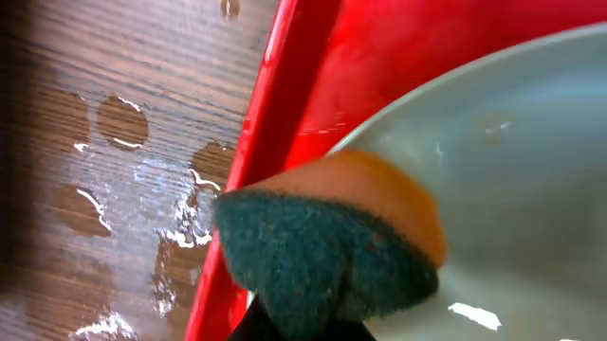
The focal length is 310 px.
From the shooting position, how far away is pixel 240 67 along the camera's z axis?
96 millimetres

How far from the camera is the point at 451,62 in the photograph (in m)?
0.09

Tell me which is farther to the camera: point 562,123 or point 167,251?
point 167,251

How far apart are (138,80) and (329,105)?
63 mm

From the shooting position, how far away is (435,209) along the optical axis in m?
0.09

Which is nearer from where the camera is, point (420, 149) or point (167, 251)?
point (420, 149)

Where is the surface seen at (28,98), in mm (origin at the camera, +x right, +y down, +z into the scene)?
(-96, -26, 106)

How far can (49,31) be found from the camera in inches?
3.84

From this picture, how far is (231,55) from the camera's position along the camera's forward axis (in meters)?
0.10

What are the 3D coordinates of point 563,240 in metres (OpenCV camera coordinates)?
(0.079, 0.021, 0.092)

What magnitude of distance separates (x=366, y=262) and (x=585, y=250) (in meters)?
0.08

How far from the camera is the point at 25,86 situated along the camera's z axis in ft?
0.34

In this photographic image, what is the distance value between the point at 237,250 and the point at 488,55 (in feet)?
0.27

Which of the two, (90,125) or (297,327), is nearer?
(297,327)

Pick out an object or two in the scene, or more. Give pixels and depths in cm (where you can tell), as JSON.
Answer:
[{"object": "tray", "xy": [284, 104], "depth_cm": 9.0}, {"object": "plate", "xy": [513, 170], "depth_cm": 8.6}, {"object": "sponge", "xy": [322, 256]}]

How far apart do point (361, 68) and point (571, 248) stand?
84mm

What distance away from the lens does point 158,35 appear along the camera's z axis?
95 mm

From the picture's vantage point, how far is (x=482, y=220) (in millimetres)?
92
